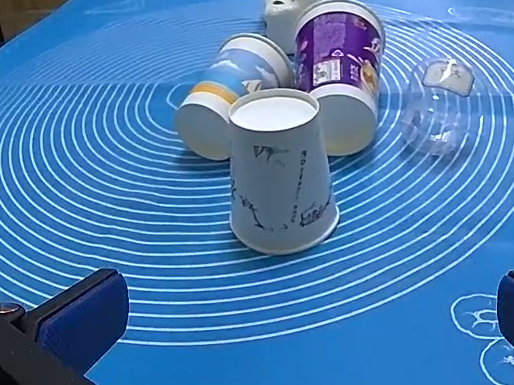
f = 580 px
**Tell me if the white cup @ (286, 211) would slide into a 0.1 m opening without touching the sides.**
Yep.

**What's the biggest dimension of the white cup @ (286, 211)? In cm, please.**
Approx. 9.5 cm.

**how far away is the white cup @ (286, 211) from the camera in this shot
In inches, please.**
Approx. 12.6 in.

